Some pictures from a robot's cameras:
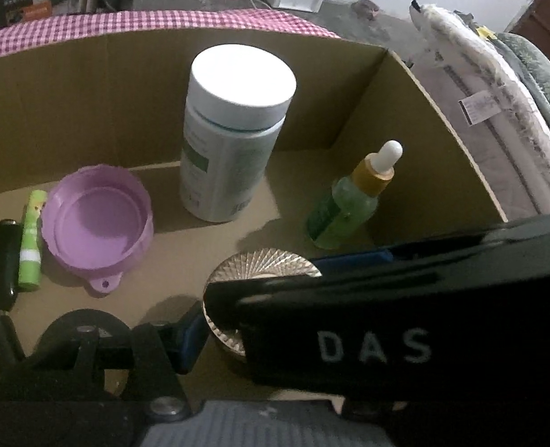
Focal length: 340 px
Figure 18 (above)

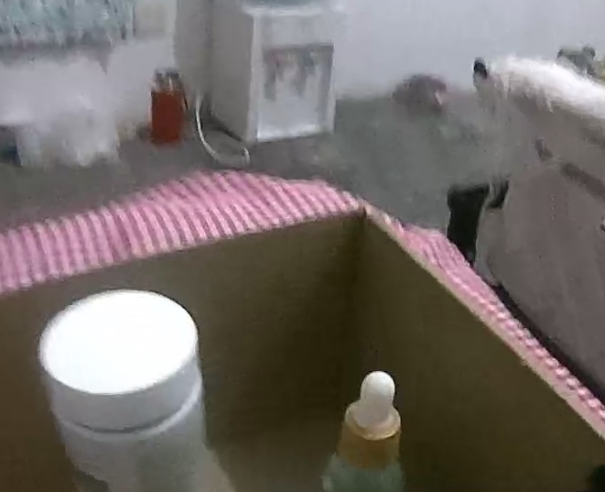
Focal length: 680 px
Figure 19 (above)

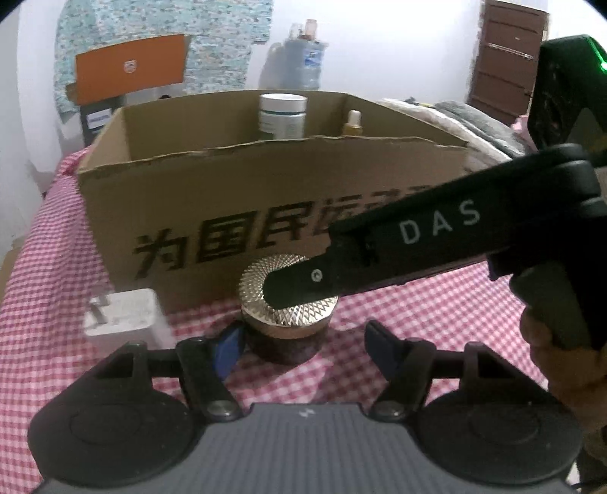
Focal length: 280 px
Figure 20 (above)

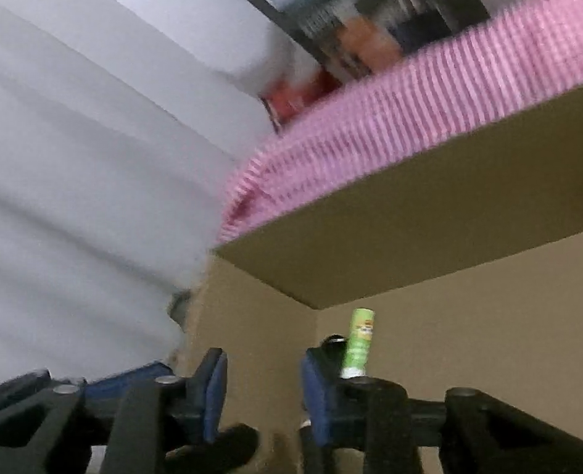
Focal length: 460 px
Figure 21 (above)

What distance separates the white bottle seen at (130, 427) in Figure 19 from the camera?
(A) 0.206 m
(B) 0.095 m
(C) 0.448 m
A

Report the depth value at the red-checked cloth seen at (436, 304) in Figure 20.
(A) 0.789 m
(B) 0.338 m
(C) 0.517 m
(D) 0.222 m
D

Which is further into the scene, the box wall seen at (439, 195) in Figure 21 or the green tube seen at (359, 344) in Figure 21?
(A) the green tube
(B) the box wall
A

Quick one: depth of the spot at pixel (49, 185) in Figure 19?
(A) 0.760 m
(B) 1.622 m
B

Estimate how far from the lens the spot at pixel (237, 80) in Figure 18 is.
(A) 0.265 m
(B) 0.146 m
B

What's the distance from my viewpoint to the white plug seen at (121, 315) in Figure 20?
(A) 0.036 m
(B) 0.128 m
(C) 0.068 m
B

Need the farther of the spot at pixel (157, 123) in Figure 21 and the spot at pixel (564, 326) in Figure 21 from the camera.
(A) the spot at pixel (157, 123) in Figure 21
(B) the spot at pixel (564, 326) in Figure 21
A

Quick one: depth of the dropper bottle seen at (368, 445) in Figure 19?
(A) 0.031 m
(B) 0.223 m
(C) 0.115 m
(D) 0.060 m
B

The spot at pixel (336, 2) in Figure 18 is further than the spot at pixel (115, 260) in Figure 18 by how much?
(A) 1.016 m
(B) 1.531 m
B

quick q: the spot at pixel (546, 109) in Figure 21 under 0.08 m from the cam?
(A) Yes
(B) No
B

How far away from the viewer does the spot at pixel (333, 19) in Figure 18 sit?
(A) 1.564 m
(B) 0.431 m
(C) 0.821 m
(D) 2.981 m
A

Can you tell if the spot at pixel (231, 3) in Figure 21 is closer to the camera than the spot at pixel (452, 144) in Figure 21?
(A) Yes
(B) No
B

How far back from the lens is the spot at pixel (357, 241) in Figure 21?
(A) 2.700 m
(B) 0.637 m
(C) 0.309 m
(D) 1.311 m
C

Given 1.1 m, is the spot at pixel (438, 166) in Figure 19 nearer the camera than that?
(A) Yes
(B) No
B

